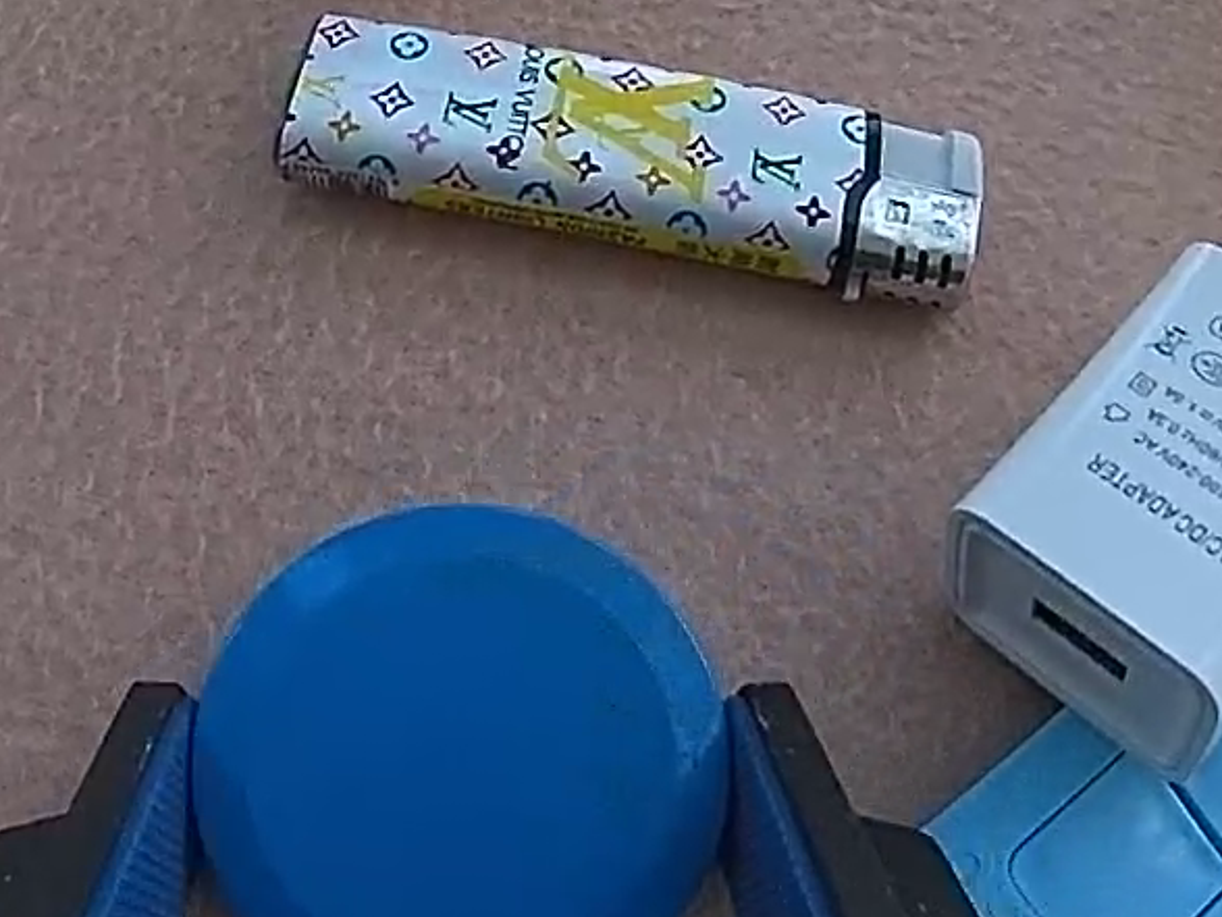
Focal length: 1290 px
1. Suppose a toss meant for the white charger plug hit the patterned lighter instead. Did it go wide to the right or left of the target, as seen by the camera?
left
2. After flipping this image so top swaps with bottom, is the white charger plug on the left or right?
right
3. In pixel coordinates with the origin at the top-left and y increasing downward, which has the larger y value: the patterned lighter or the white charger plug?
the white charger plug
